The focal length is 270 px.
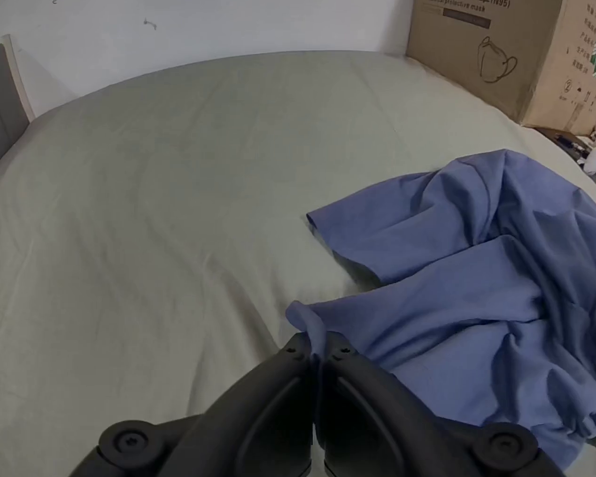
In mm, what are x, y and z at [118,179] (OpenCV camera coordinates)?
(-243, -75, 304)

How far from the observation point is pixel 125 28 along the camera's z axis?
1.877ft

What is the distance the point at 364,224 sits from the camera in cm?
23.5

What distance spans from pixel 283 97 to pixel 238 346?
43.9 cm

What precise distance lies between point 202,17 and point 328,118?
671mm

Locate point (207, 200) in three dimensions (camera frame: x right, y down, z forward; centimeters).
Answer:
(-9.6, -3.9, 27.1)

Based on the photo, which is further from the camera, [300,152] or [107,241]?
[300,152]

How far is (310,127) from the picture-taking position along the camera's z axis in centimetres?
37.1

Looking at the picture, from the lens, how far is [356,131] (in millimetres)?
363

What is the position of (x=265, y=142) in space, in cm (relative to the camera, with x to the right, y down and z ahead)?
(-4.5, -12.9, 34.3)

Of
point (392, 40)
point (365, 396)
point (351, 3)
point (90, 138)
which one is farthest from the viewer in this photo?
point (392, 40)

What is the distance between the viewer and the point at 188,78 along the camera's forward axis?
58.5 centimetres

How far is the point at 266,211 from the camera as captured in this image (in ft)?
0.851

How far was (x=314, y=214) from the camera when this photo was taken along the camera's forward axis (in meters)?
0.241

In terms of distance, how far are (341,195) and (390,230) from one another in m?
0.072

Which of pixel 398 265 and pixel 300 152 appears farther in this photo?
pixel 300 152

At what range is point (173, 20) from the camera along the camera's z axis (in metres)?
0.606

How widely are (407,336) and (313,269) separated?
93mm

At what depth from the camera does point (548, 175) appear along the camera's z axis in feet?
0.707

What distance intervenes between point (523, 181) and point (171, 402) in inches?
14.65

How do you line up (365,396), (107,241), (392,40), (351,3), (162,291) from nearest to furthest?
(365,396), (162,291), (107,241), (351,3), (392,40)

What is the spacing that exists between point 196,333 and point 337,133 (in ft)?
1.022

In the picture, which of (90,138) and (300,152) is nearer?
(300,152)
